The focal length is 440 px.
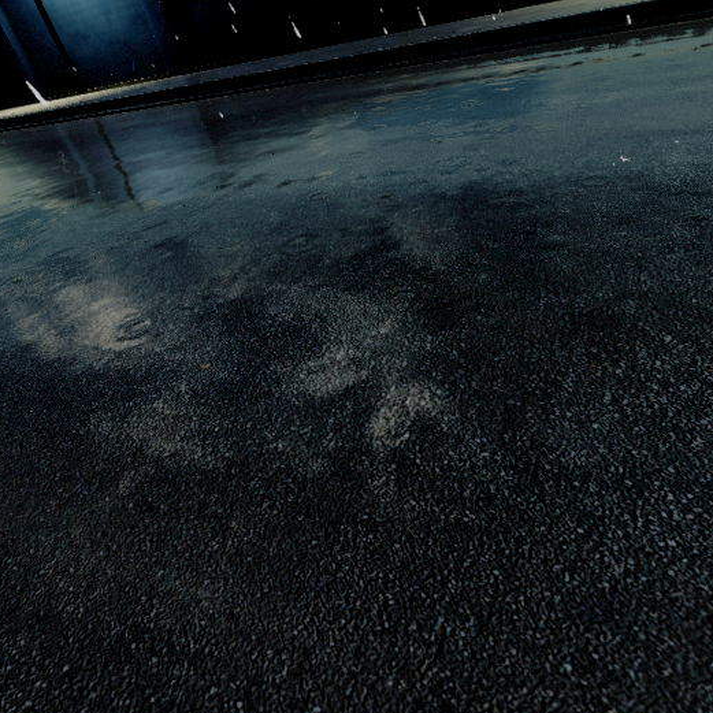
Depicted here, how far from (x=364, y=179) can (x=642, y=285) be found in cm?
213

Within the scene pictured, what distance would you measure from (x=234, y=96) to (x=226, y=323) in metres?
9.63

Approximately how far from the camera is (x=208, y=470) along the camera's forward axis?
4.08 feet

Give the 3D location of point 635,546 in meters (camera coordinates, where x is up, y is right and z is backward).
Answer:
(-0.39, 0.56, -0.86)

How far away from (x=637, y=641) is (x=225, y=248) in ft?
8.25

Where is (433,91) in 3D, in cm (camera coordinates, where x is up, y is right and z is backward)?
(333, 97, -563)

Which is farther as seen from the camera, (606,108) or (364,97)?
(364,97)

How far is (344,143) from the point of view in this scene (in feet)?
13.8

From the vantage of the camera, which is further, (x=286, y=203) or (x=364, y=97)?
(x=364, y=97)

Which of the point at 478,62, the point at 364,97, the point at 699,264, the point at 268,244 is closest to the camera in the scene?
the point at 699,264

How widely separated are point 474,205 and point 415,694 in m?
2.27

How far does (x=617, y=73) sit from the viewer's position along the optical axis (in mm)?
4478

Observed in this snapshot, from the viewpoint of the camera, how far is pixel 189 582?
98 centimetres

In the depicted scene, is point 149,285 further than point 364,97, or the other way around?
point 364,97

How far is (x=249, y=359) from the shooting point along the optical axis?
1.65 m

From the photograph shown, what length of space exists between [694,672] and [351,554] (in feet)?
2.08

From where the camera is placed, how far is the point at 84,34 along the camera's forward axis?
21.3 m

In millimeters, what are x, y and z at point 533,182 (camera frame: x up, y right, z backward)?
(996, 1015, -2542)

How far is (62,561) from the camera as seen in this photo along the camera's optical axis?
1.09 meters

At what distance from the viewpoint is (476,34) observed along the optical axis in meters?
7.85

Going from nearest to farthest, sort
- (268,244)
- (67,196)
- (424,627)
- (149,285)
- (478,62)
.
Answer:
(424,627), (149,285), (268,244), (67,196), (478,62)

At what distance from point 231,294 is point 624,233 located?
1773mm

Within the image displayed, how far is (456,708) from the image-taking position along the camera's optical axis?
2.34ft
